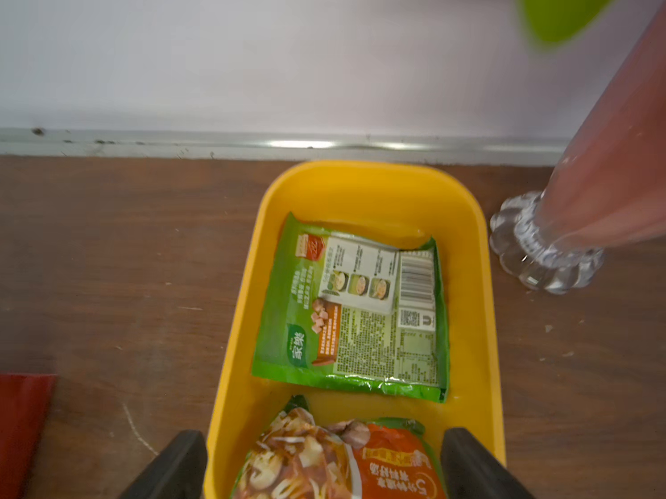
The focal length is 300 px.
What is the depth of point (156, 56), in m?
0.274
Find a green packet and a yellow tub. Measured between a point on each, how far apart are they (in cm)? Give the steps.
Green packet: at (354, 323), depth ≈ 23.9 cm
Yellow tub: at (399, 204), depth ≈ 25.7 cm
Difference across the image ≈ 10.0 cm
Depth difference = 25.7 - 23.9 = 1.8 cm
Distance = sqrt(difference across the image^2 + depth difference^2) = sqrt(10.0^2 + 1.8^2) = 10.2 cm
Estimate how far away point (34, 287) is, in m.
0.287
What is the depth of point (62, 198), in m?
0.327
